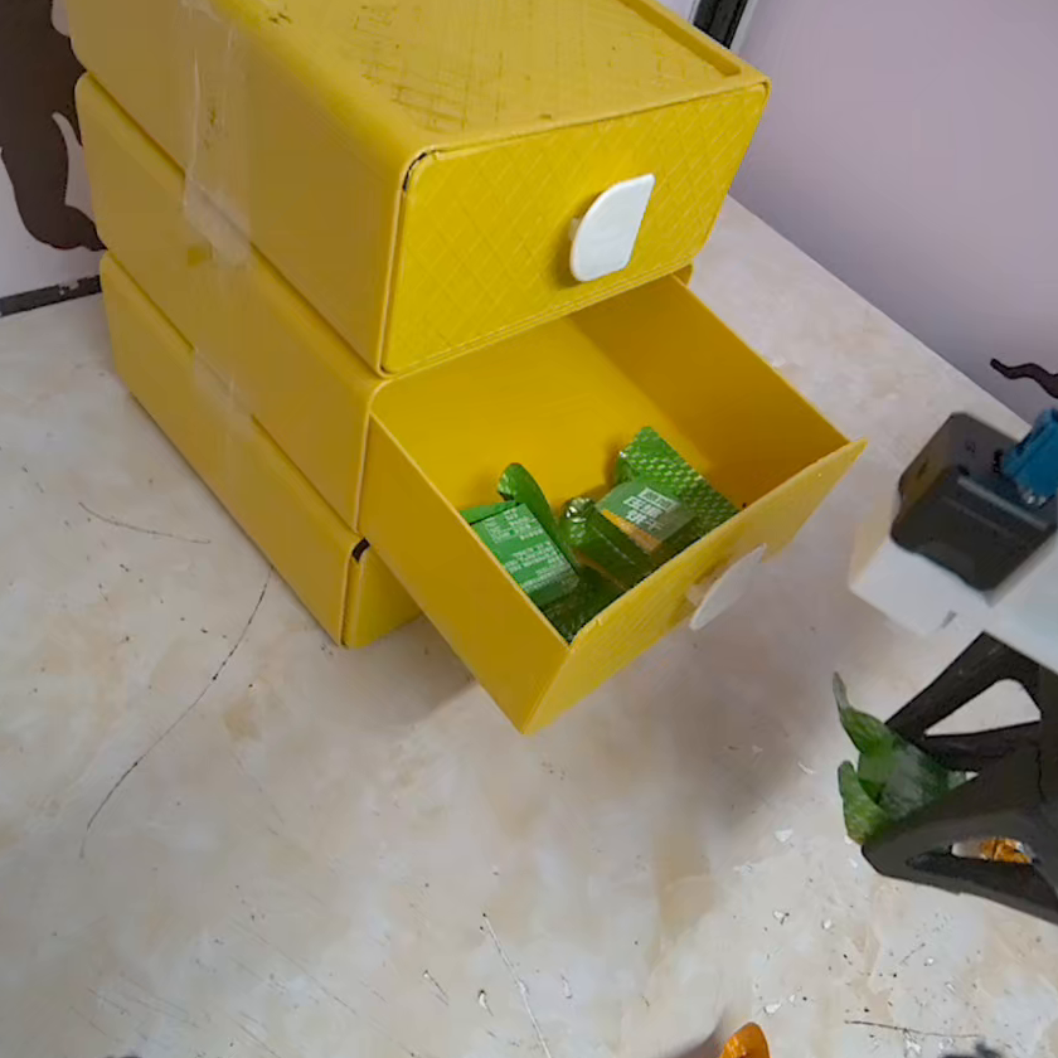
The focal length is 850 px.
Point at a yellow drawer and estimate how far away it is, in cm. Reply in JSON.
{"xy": [397, 83], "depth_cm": 25.2}
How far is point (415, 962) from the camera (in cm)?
32.8
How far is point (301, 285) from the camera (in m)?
0.282
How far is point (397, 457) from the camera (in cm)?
28.7
